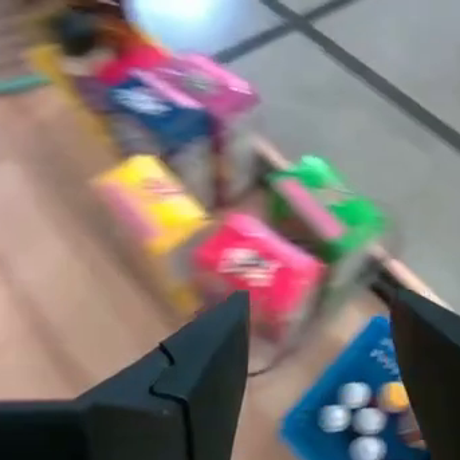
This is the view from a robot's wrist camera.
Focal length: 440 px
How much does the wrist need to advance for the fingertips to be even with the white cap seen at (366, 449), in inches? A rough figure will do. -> 5 inches forward.
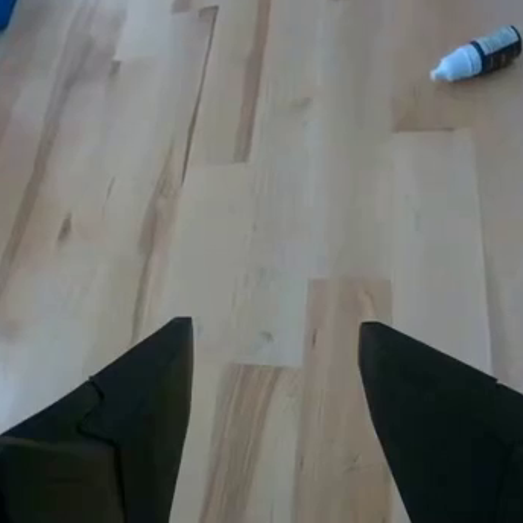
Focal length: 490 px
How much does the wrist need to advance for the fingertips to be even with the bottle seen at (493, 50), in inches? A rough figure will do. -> 8 inches forward.
